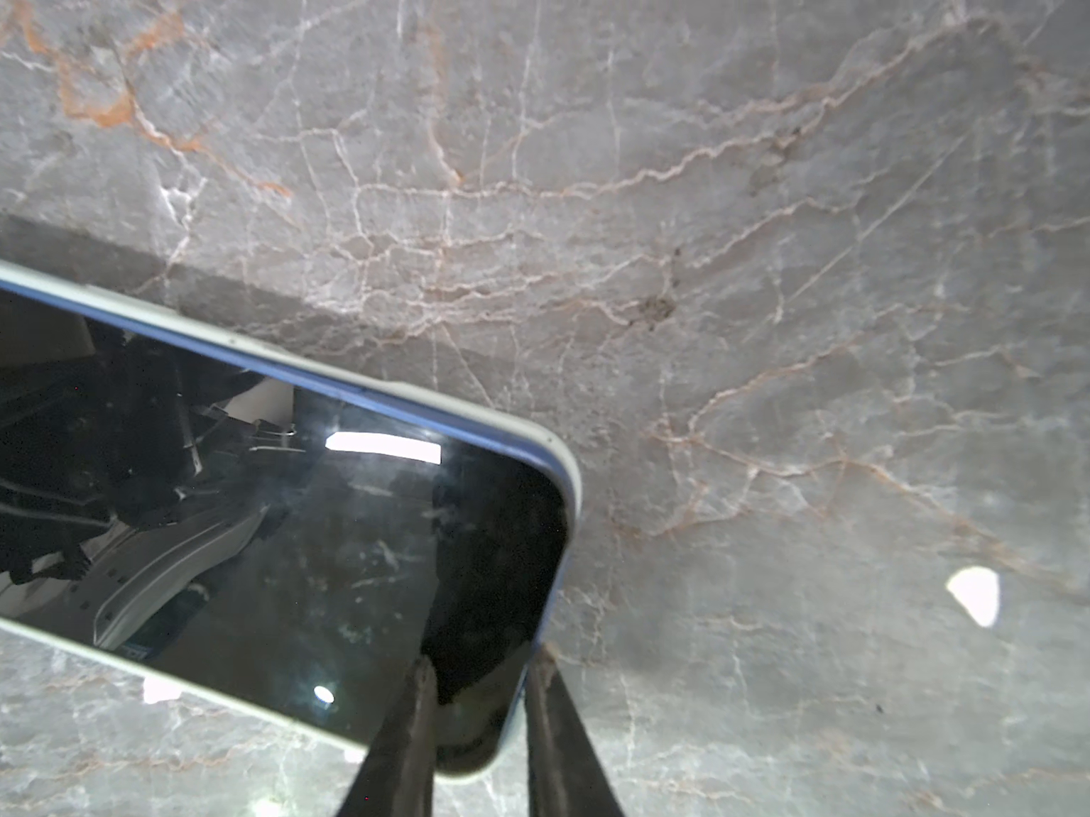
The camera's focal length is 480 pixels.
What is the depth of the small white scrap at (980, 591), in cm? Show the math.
Physical size ≈ 1.2 cm
Edges: (960, 569), (999, 612)
Size in the image = √((999 - 960)² + (612 - 569)²) = 58 px
Depth = focal length · physical size / size in the image = 480 · 1.2 / 58 = 9.9 cm
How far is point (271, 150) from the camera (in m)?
0.095
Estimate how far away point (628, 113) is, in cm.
8.7
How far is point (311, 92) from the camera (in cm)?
9.2
